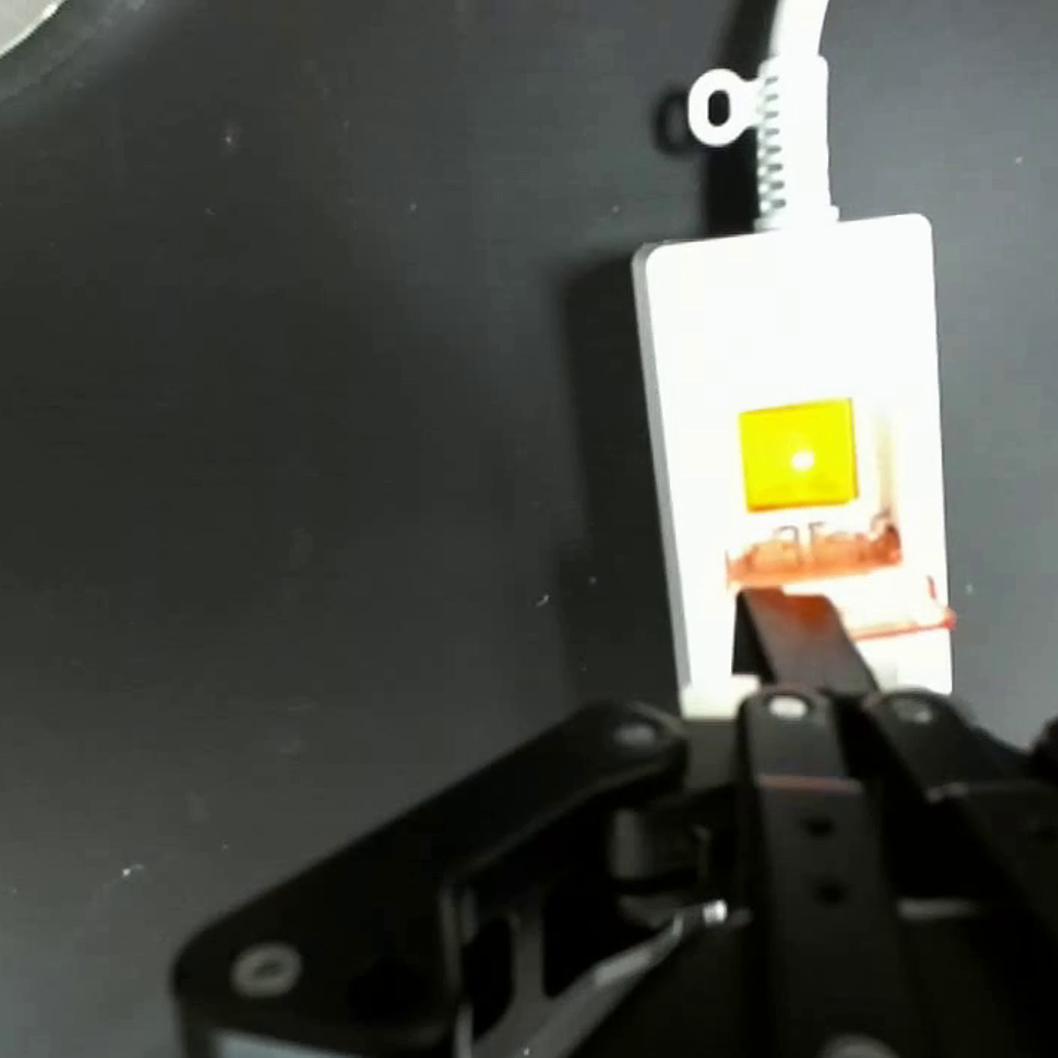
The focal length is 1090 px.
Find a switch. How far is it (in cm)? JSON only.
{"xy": [799, 463], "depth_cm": 19.7}
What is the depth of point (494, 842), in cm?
10.1
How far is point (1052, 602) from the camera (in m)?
0.246
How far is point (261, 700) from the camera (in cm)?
24.0
